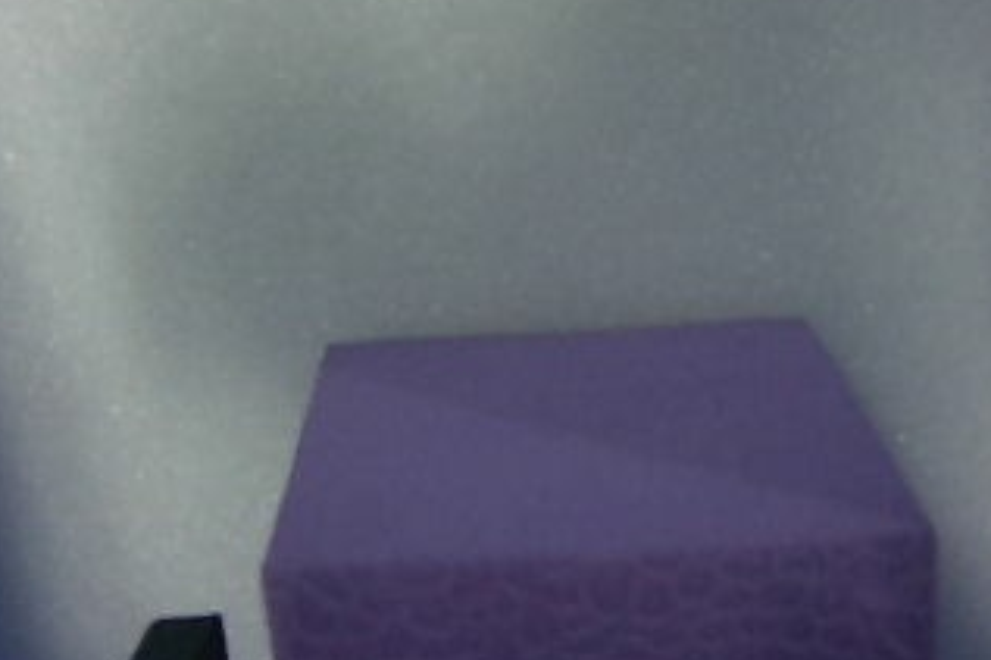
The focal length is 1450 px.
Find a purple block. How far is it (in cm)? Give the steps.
Position in the image: (592, 595)
Opposite edges: (267, 600), (933, 600)
Size in pixels = 933 - 267 = 666 px
True size ≈ 6.2 cm
Depth = focal length · true size / size in pixels = 1450 · 6.2 / 666 = 13.5 cm
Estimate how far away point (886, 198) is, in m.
0.18
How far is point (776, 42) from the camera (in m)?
0.18
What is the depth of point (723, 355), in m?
0.17
